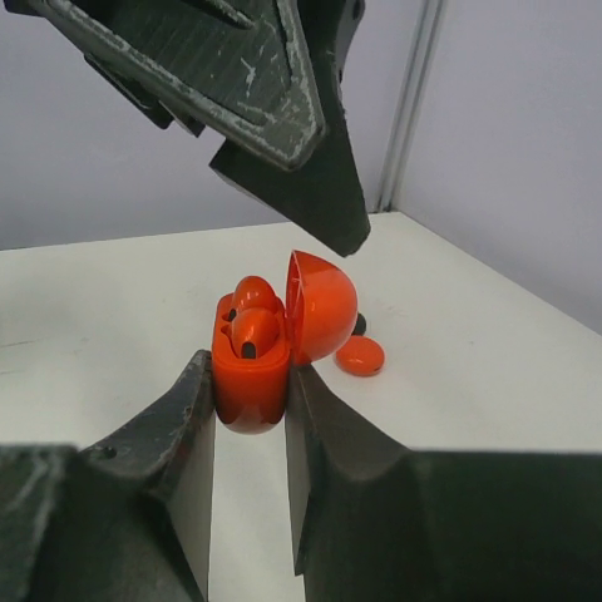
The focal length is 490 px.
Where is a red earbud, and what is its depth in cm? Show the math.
Pixel: (253, 335)
Edge pixels: (230, 333), (279, 333)
Apparent size = 279 − 230 = 49 px
Actual size ≈ 1.3 cm
Distance = focal length × actual size ÷ apparent size = 490 × 1.3 ÷ 49 = 13.0 cm
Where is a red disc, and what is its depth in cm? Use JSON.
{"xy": [360, 356], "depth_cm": 47.8}
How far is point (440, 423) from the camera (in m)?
0.436
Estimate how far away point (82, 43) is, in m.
0.125
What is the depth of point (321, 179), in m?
0.182
